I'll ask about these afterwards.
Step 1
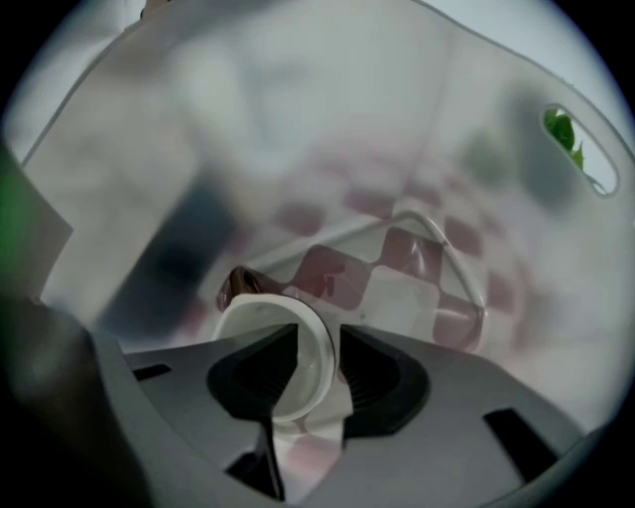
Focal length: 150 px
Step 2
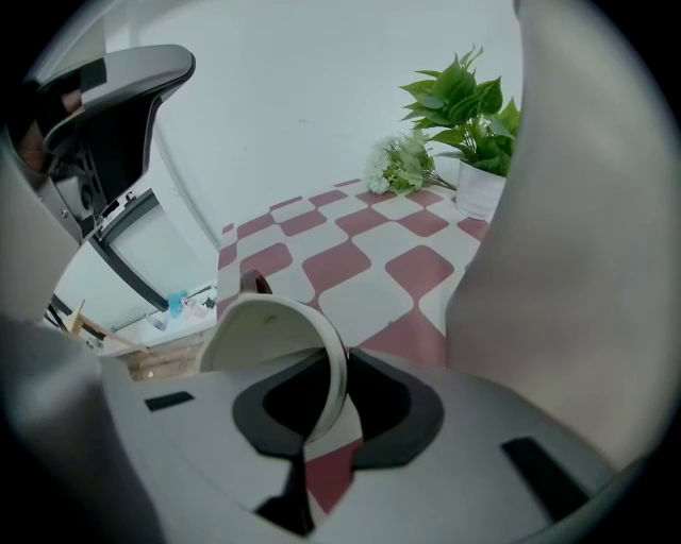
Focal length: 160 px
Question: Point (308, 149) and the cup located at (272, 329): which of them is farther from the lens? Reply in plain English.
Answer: Point (308, 149), by depth.

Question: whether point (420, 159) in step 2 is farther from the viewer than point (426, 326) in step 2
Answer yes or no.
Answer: Yes.

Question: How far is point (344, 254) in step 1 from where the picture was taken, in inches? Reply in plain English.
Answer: Maybe 7.5 inches.

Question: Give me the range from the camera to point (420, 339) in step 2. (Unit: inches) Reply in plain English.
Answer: Depth: 5.8 inches.

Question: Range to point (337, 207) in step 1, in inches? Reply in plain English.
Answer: Depth: 7.9 inches.

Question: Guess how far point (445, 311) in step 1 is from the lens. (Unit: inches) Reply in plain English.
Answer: Estimated at 5.5 inches.

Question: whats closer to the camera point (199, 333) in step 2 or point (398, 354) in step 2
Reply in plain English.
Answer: Point (398, 354) in step 2 is nearer the lens.

